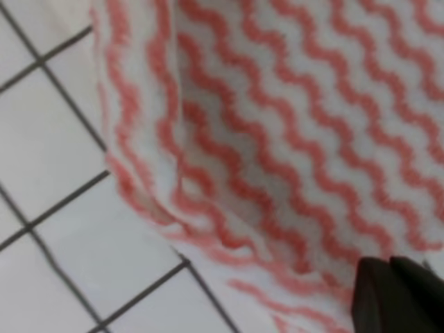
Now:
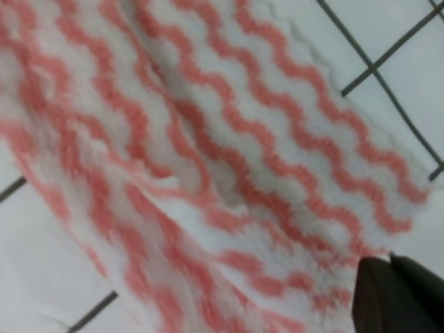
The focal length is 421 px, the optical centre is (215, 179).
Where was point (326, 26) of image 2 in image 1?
out of view
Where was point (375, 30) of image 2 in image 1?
out of view
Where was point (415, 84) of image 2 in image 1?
out of view
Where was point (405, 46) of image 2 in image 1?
out of view
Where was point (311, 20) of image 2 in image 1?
out of view
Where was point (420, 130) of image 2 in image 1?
out of view
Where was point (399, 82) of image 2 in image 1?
out of view
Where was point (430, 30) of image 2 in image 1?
out of view
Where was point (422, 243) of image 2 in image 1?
out of view
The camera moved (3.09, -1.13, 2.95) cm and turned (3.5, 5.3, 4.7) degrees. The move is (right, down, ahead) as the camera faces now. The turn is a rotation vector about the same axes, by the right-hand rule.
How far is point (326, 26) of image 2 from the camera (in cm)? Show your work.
Same point in image 1: out of view, so can't triangulate
Depth by eye ≈ 17.2 cm
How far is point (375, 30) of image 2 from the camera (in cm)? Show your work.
Same point in image 1: out of view, so can't triangulate
Depth by eye ≈ 17.5 cm
